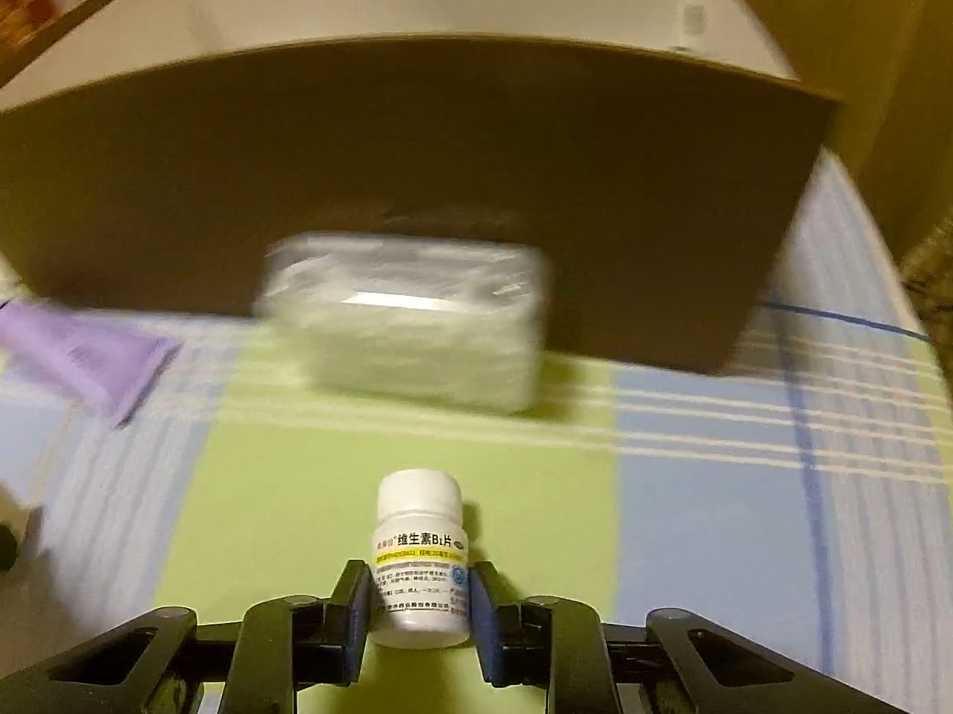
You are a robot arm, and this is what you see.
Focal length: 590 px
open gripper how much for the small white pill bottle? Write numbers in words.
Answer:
Two centimetres.
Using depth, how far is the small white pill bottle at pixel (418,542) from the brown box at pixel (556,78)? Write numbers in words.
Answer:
Twelve centimetres.
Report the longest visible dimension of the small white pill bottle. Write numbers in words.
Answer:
Four centimetres.
